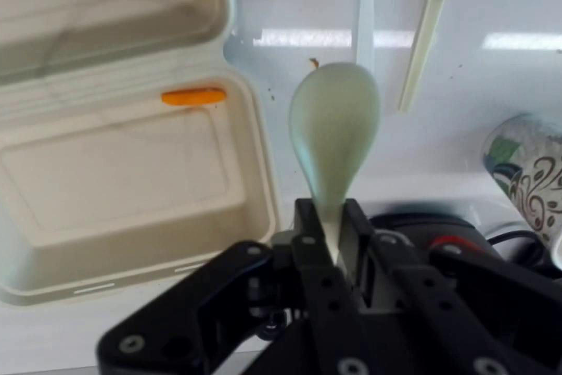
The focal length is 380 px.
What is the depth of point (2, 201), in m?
0.310
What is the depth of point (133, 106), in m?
0.279
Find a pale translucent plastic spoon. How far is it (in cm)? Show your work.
Position in the image: (333, 115)
Edge pixels: (309, 186), (352, 64)
Span in pixels = sqrt((352 - 309)^2 + (186 - 64)^2) = 129 px
True span ≈ 5.8 cm
Depth = focal length * true span / span in pixels = 380 * 5.8 / 129 = 17.1 cm
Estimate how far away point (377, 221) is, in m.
0.370
